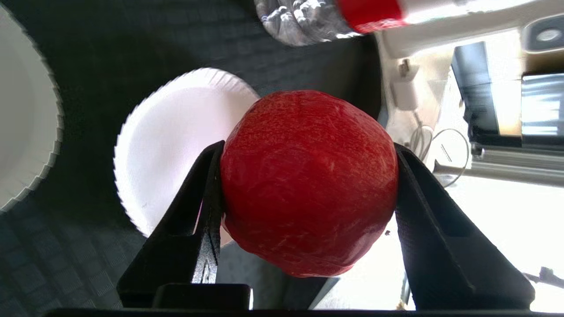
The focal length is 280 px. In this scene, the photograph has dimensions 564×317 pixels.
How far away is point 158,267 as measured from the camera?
0.065m

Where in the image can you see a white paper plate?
(176, 145)

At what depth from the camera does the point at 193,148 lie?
18.5 centimetres

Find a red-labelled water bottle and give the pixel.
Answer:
(335, 17)
